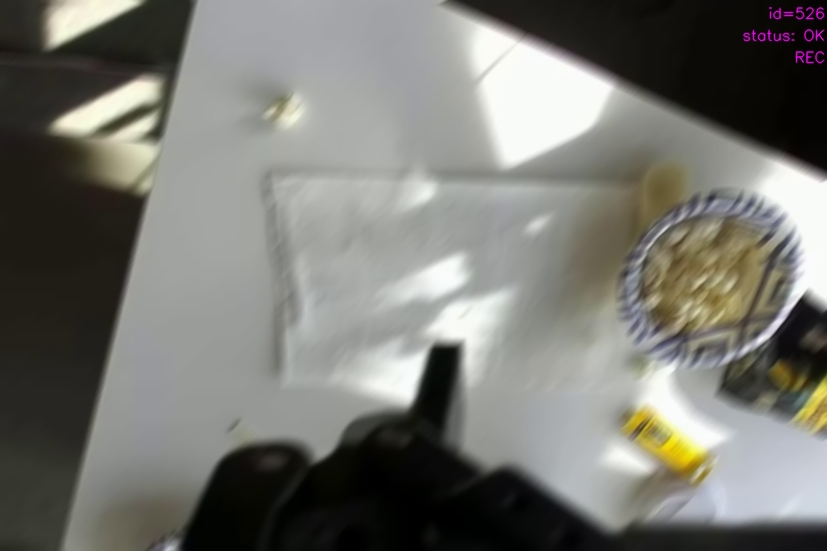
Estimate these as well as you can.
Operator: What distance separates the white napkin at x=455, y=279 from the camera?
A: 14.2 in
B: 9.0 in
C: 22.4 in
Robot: C: 22.4 in
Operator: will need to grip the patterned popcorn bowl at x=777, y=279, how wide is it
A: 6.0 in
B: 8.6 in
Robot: A: 6.0 in
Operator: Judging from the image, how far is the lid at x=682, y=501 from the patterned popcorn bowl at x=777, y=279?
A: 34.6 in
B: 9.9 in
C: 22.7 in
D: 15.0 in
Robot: B: 9.9 in
